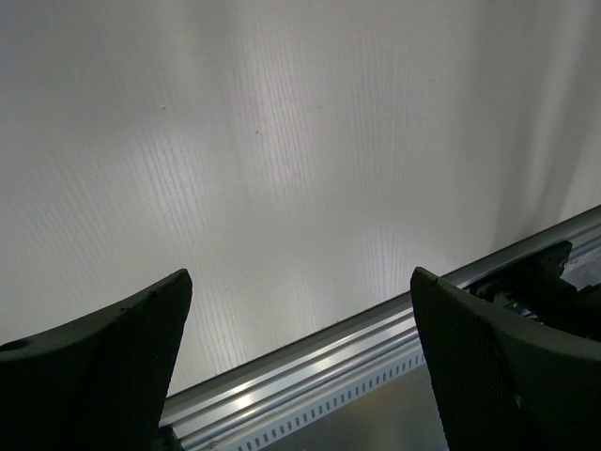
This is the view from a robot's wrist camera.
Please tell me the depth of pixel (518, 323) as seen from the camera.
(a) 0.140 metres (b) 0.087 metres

b

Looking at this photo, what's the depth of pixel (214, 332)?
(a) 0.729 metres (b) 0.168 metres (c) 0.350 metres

c

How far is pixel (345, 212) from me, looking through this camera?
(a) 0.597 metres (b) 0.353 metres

b

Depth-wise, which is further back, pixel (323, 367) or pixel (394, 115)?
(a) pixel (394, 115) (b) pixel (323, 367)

b

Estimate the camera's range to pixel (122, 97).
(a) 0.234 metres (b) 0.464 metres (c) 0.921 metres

a

